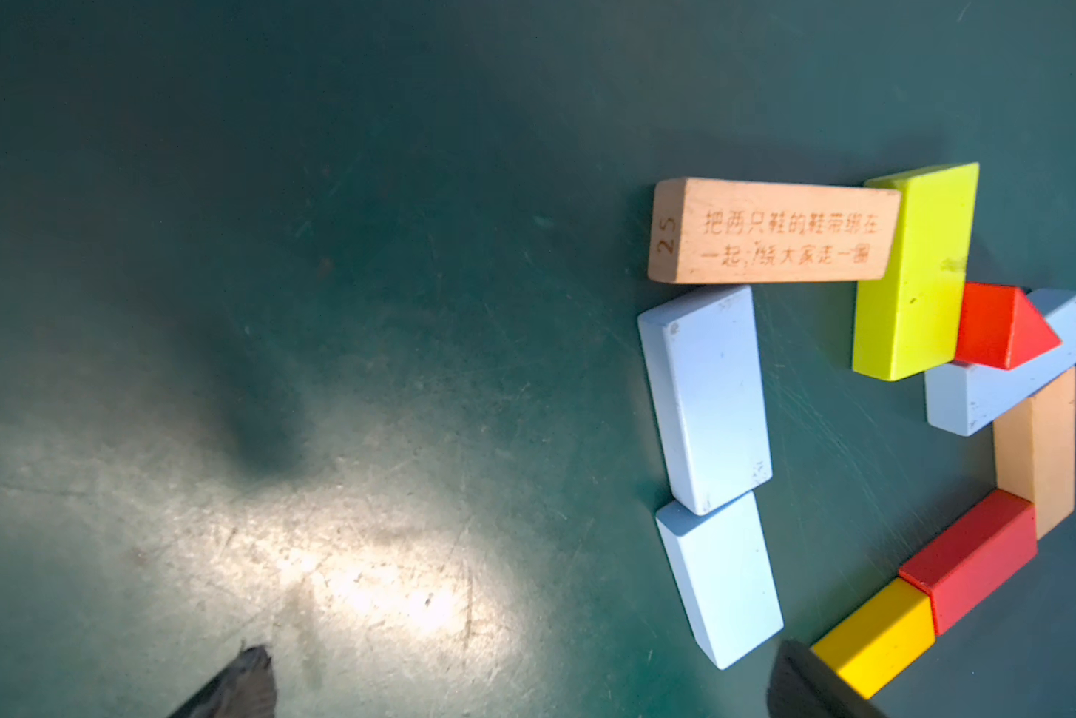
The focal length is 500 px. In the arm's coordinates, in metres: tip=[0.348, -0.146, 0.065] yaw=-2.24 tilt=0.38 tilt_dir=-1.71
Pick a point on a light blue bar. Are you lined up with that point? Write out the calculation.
Light blue bar: pixel (719, 578)
Spot straight below the gripper: (468, 487)
Offset right in the image ≈ 0.078 m
Offset up in the image ≈ -0.038 m
Image right, in the arm's axes = (cos(yaw), sin(yaw)) = (cos(-2.24), sin(-2.24)) = (-0.620, -0.784)
Image up, in the arm's axes = (-sin(yaw), cos(yaw)) = (0.784, -0.620)
Move = offset right × image right + offset up × image up = 0.078 × (-0.620, -0.784) + (-0.038) × (0.784, -0.620) = (-0.078, -0.038) m
Target = tip + move = (0.348, -0.146) + (-0.078, -0.038) = (0.270, -0.184) m
Distance to move = √((-0.078)² + (-0.038)²) = 0.087 m
Lined up (within 0.02 m)? 0.087 ≥ 0.02, so no
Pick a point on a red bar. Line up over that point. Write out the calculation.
Red bar: pixel (972, 557)
Spot straight below the gripper: (468, 487)
Offset right in the image ≈ 0.203 m
Offset up in the image ≈ -0.060 m
Image right, in the arm's axes = (cos(yaw), sin(yaw)) = (cos(-2.24), sin(-2.24)) = (-0.620, -0.784)
Image up, in the arm's axes = (-sin(yaw), cos(yaw)) = (0.784, -0.620)
Move = offset right × image right + offset up × image up = 0.203 × (-0.620, -0.784) + (-0.060) × (0.784, -0.620) = (-0.173, -0.122) m
Target = tip + move = (0.348, -0.146) + (-0.173, -0.122) = (0.175, -0.268) m
Distance to move = √((-0.173)² + (-0.122)²) = 0.212 m
Lined up before the move (within 0.02 m)? 0.212 ≥ 0.02, so no
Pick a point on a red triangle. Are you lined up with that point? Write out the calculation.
Red triangle: pixel (997, 328)
Spot straight below the gripper: (468, 487)
Offset right in the image ≈ 0.164 m
Offset up in the image ≈ 0.036 m
Image right, in the arm's axes = (cos(yaw), sin(yaw)) = (cos(-2.24), sin(-2.24)) = (-0.620, -0.784)
Image up, in the arm's axes = (-sin(yaw), cos(yaw)) = (0.784, -0.620)
Move = offset right × image right + offset up × image up = 0.164 × (-0.620, -0.784) + 0.036 × (0.784, -0.620) = (-0.073, -0.151) m
Target = tip + move = (0.348, -0.146) + (-0.073, -0.151) = (0.275, -0.297) m
Distance to move = √((-0.073)² + (-0.151)²) = 0.168 m
Lined up (within 0.02 m)? 0.168 ≥ 0.02, so no
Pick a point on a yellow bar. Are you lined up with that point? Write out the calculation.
Yellow bar: pixel (876, 635)
Spot straight below the gripper: (468, 487)
Offset right in the image ≈ 0.159 m
Offset up in the image ≈ -0.085 m
Image right, in the arm's axes = (cos(yaw), sin(yaw)) = (cos(-2.24), sin(-2.24)) = (-0.620, -0.784)
Image up, in the arm's axes = (-sin(yaw), cos(yaw)) = (0.784, -0.620)
Move = offset right × image right + offset up × image up = 0.159 × (-0.620, -0.784) + (-0.085) × (0.784, -0.620) = (-0.165, -0.072) m
Target = tip + move = (0.348, -0.146) + (-0.165, -0.072) = (0.183, -0.218) m
Distance to move = √((-0.165)² + (-0.072)²) = 0.180 m
Lined up (within 0.02 m)? 0.180 ≥ 0.02, so no
